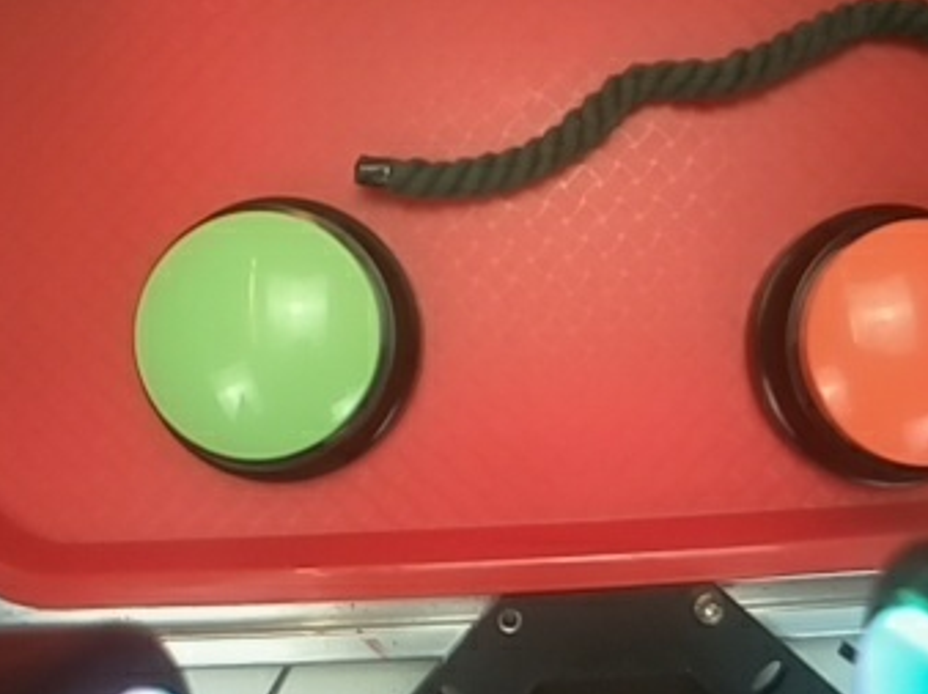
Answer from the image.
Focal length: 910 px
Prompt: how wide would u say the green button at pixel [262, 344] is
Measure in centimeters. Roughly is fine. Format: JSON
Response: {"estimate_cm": 7}

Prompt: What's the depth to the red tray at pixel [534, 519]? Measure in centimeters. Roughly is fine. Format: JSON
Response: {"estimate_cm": 28}

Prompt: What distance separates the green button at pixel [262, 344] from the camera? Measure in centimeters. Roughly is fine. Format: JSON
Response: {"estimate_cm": 25}

